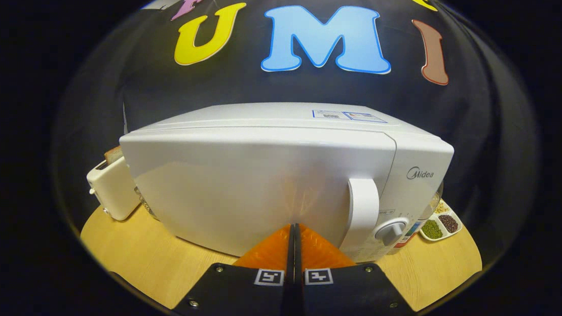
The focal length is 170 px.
Which is nearer to us in this shot, point (158, 170) or point (272, 166)?
Point (272, 166) is the nearer one.
Point (357, 71) — depth?
About 35.3 cm.
Quick one: depth of point (276, 142)?
10.5 cm.
Give an estimate of the distance between point (289, 198) and point (272, 166).
Around 3.4 cm, point to point.
Say the depth of point (289, 198).
12.6 cm or so.
Please verify whether the lens is less than 18 cm from point (324, 76). Return a boolean.
false
